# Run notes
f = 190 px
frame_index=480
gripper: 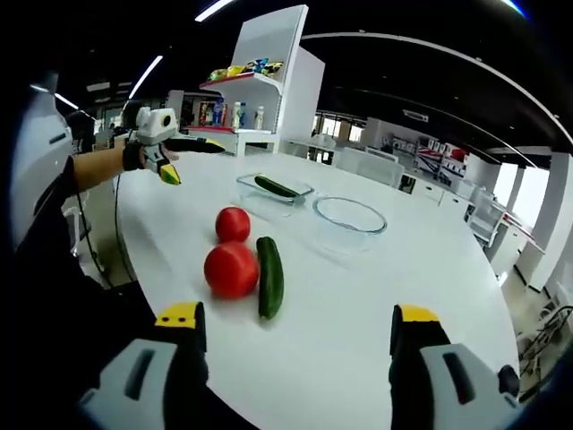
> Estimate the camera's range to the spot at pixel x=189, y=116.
5560 millimetres
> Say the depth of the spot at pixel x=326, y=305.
247 millimetres
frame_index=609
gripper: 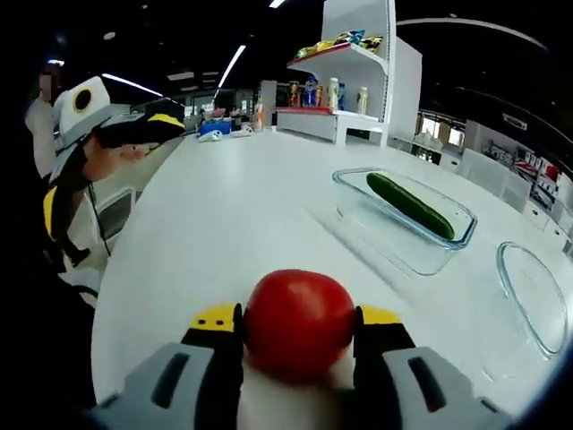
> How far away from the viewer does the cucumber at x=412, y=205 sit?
238 millimetres
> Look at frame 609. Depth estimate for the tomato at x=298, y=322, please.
77 millimetres
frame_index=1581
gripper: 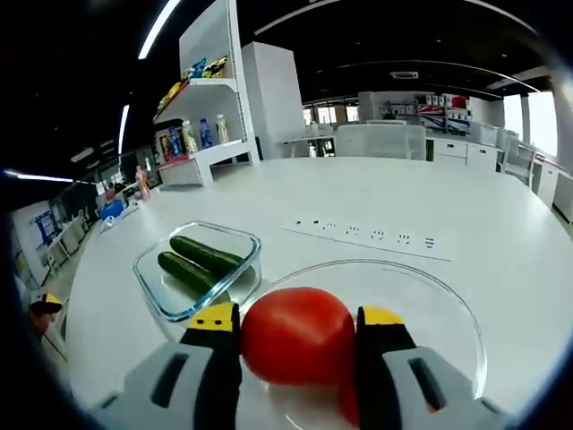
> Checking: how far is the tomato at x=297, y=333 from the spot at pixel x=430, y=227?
292 millimetres
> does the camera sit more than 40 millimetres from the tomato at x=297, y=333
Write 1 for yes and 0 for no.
1
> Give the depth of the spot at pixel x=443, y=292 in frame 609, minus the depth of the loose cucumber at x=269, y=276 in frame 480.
-101 millimetres
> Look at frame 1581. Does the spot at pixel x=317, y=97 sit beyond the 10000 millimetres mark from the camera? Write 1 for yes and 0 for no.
0
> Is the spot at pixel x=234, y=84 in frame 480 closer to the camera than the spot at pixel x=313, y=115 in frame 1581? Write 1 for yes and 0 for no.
1
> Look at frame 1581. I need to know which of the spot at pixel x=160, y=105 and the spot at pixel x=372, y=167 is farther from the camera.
the spot at pixel x=160, y=105
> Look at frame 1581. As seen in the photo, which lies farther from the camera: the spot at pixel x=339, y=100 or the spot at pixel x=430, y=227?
the spot at pixel x=339, y=100
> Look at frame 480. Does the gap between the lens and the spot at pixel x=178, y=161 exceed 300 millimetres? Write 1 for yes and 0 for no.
1
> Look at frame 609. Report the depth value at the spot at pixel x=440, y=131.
4601 millimetres
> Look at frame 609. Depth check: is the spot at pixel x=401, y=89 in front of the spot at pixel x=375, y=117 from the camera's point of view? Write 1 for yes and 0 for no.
0
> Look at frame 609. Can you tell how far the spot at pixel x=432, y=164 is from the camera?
774 millimetres
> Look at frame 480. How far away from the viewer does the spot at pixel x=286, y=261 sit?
325 millimetres
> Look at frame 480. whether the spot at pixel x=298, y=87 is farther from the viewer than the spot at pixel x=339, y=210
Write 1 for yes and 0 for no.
1
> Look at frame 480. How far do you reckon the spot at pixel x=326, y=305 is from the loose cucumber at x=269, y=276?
92 millimetres
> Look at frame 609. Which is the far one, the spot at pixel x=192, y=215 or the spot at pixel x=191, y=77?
the spot at pixel x=191, y=77
